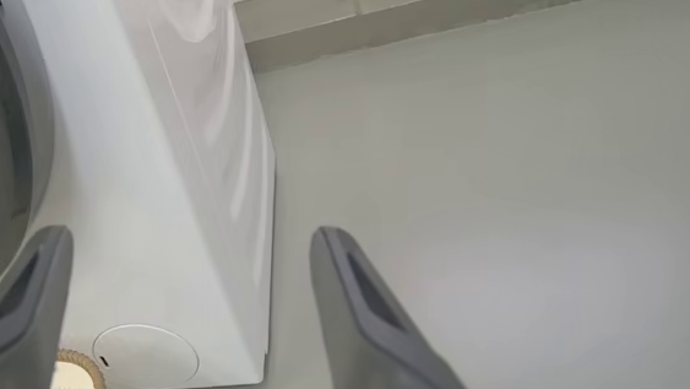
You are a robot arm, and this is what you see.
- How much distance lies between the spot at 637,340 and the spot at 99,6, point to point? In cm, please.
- About 56.8 centimeters apart.
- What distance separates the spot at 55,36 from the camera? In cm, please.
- Roughly 37.8 centimeters from the viewpoint.
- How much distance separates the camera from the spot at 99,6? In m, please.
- Around 0.370 meters.
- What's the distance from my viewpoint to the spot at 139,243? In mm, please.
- It's 494 millimeters away.
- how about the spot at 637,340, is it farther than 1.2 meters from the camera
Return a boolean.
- false
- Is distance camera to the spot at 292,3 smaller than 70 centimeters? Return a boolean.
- false
